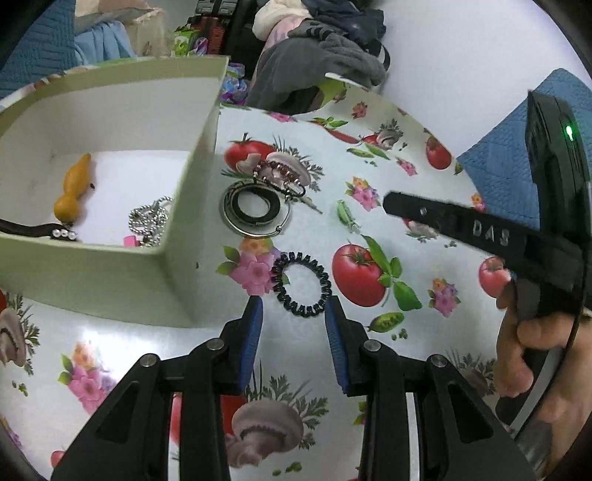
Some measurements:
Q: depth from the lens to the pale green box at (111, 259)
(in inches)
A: 2.3 in
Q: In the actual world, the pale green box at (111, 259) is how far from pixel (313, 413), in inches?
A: 6.5 in
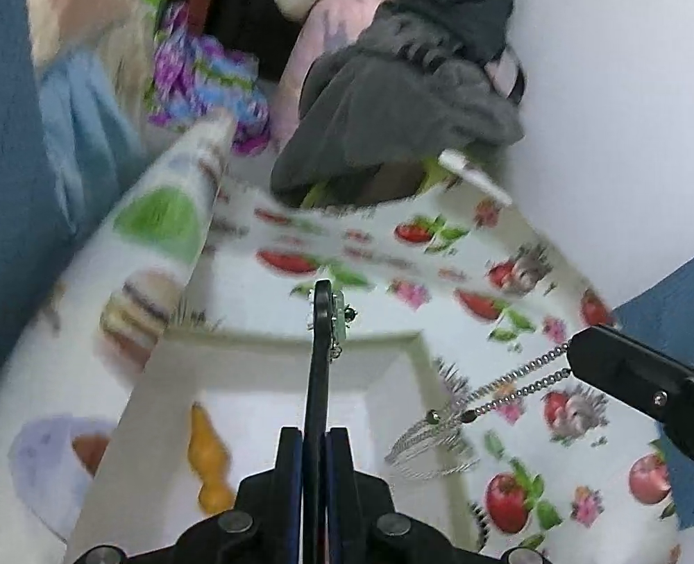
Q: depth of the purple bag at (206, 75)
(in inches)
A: 44.8 in
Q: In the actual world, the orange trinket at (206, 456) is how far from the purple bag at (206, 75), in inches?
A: 46.9 in
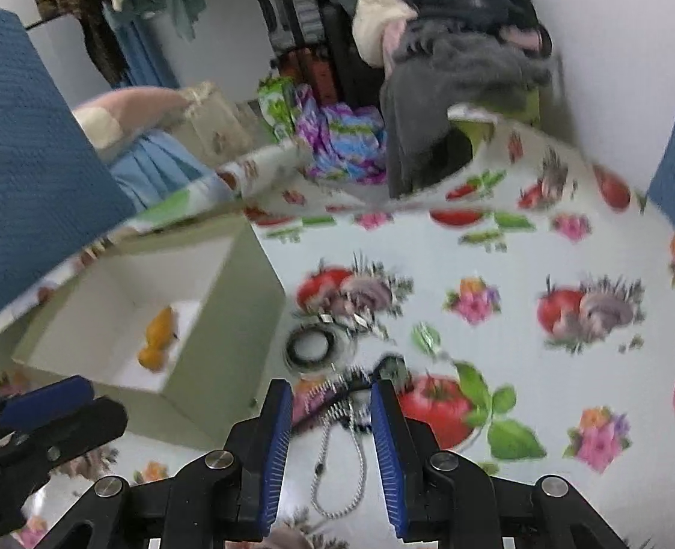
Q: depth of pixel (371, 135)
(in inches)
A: 50.7 in
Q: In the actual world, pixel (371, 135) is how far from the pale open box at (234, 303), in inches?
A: 45.4 in
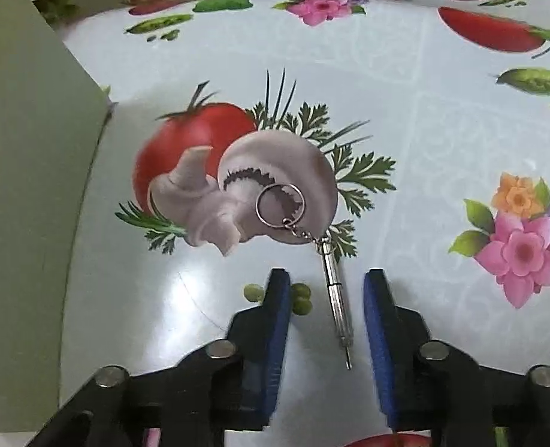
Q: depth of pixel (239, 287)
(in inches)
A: 5.5 in
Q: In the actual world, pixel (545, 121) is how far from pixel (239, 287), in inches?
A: 6.2 in
